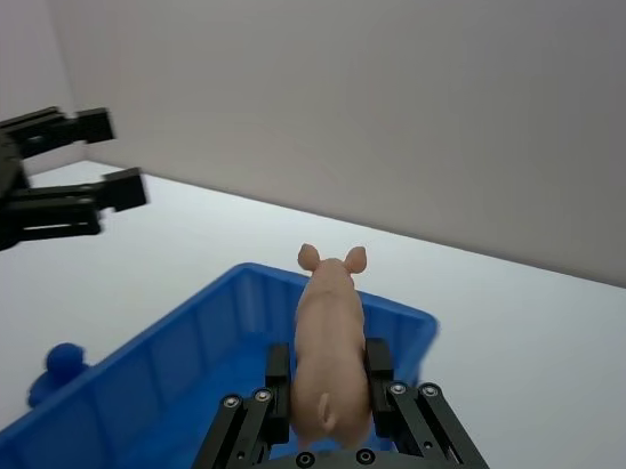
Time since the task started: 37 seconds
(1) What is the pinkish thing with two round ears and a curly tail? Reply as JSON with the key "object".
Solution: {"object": "toy pig"}
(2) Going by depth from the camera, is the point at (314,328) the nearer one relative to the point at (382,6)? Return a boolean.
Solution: True
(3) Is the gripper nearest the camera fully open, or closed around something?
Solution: Closed around something
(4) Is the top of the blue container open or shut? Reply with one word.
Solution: Open
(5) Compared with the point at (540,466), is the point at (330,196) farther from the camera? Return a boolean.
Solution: True
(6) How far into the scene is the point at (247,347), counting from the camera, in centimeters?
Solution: 39.8 cm
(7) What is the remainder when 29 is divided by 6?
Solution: The remainder is 5
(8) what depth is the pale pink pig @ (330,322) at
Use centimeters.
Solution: 16.2 cm
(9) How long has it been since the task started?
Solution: It has been 37 seconds since the task started.
